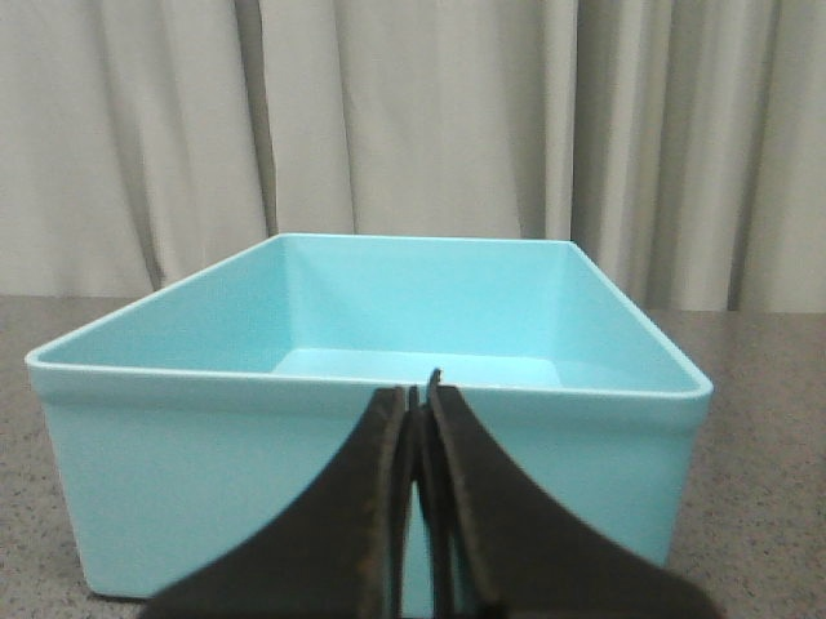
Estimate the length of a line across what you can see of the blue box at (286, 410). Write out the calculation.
Physical size ≈ 22.8 cm
Edge pixels: (48, 426), (709, 383)
Size in the image = √((709 - 48)² + (426 - 383)²) = 662 px
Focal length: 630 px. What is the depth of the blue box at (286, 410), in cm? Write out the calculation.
Distance from the camera = focal length · physical size / size in the image = 630 · 22.8 / 662 = 21.7 cm
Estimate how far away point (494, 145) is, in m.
0.667
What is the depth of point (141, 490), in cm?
23.2
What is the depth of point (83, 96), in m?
0.662
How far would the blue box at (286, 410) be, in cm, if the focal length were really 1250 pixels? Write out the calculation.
Distance from the camera = focal length · physical size / size in the image = 1250 · 22.8 / 662 = 43.1 cm
